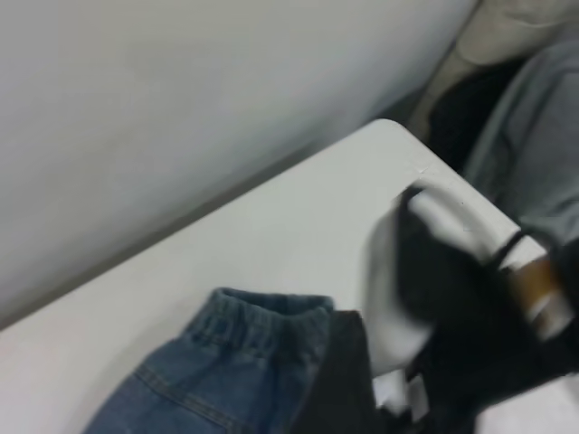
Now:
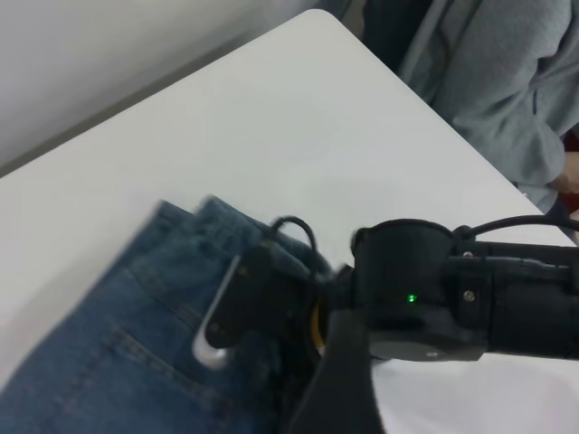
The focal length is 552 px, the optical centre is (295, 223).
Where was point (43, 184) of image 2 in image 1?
[136, 284]
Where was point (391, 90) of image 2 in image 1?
[457, 193]
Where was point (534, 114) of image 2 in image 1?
out of view
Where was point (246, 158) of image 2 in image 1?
[318, 259]
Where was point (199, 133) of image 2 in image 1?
[275, 235]
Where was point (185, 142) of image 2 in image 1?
[261, 244]
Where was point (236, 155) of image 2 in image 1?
[309, 256]
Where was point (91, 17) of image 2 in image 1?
[187, 137]
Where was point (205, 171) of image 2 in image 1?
[280, 271]
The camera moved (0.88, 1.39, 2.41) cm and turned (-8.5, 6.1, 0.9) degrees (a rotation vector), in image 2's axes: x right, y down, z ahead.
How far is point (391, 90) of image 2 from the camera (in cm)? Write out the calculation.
Match in image 1: (457, 193)
Lens distortion: small
Corrected for the turn = (457, 193) rotated by (8.5, -6.1, -0.9) degrees = (396, 109)
Shift in y = 109 - 90 = 19 px
Pixels from centre = 109 - 223 = -114 px
Depth = (focal length · move down - pixels from centre · move ahead) / shift = (552 · 1.39 - (-114) · 2.41) / 19 = (767.28 - (-274.74)) / 19 = 1042.02 / 19 = 54.8 cm
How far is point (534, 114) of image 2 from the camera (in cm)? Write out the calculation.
Match in image 1: out of view, so can't triangulate
Depth by eye ≈ 73.4 cm
